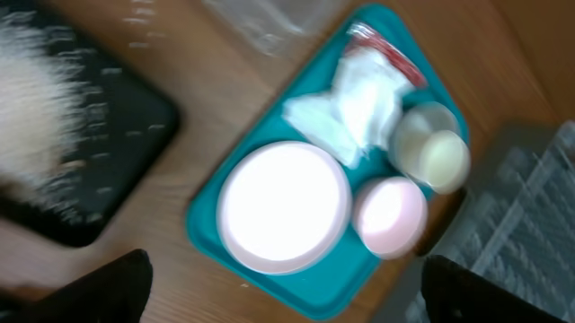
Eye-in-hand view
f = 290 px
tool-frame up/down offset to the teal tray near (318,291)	down by 32.0 cm
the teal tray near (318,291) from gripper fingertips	41.4 cm
